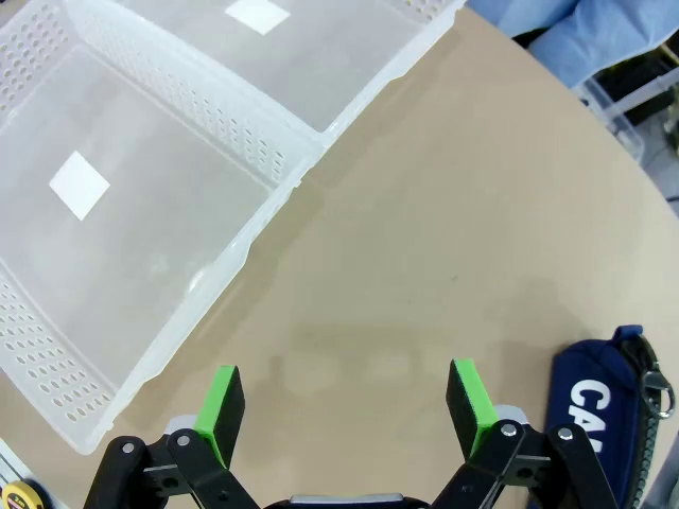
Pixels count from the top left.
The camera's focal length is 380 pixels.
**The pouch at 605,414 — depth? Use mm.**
231 millimetres

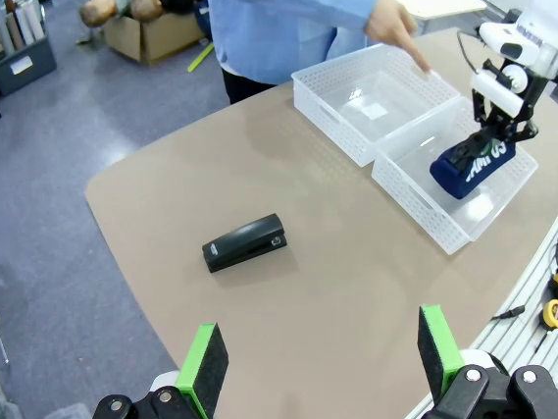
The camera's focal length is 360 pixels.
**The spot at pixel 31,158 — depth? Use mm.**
1753 millimetres

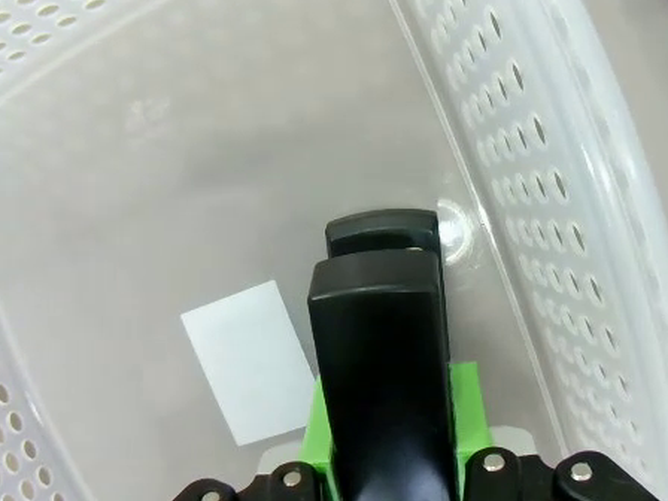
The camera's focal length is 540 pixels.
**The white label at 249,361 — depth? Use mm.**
177 millimetres

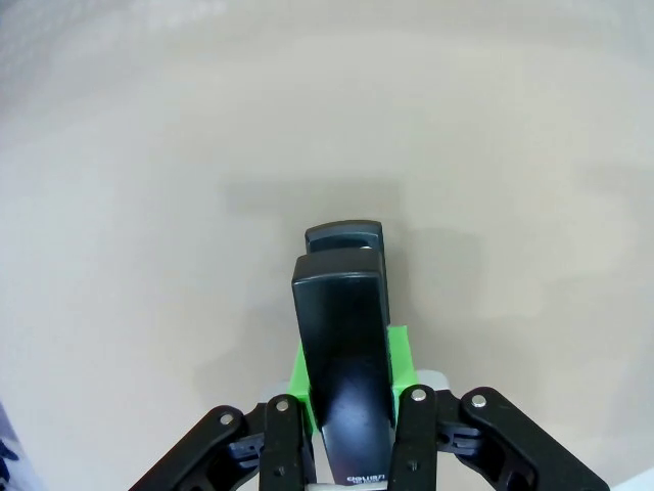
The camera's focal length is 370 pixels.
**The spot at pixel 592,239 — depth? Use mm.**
163 millimetres

